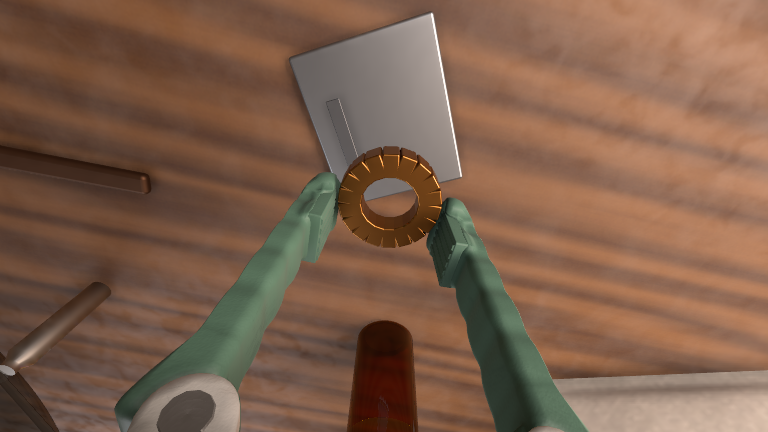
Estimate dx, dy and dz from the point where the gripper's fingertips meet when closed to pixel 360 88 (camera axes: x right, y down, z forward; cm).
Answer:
(-2.0, -10.5, 9.4)

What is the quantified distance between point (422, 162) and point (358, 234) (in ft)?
0.16

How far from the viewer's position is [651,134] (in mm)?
289

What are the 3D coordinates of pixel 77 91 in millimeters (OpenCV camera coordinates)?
(-267, -108, 284)

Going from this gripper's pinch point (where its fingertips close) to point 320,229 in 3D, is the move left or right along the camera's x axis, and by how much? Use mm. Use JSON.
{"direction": "left", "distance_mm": 28}

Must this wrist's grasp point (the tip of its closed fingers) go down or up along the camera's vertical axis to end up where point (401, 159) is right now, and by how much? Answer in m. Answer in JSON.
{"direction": "up", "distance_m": 0.025}

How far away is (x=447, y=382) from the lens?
0.46 m

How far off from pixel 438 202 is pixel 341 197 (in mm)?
48

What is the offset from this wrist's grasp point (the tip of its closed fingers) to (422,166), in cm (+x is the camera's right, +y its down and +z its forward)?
(1.7, -2.2, -2.4)

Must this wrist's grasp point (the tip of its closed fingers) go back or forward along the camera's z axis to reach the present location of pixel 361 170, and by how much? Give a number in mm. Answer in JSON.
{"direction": "back", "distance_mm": 22}

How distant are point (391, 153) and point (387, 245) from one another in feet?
0.17

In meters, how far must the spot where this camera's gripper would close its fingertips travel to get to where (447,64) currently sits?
0.16

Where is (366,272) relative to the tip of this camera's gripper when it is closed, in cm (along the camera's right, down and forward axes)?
(-2.1, 6.5, 19.3)

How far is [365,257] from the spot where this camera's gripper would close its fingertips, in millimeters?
191

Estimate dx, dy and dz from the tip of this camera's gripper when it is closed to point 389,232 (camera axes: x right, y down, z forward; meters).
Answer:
(0.002, 0.010, -0.007)

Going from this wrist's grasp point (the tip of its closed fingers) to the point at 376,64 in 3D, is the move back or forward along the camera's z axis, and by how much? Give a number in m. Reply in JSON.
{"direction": "forward", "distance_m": 0.086}

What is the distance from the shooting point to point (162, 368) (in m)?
0.07

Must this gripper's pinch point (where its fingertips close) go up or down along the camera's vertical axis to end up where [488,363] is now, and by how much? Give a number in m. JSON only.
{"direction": "down", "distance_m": 0.049}

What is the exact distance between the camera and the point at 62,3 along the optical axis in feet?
0.83

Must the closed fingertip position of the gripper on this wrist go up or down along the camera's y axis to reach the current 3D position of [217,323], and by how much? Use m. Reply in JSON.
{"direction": "down", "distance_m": 0.028}
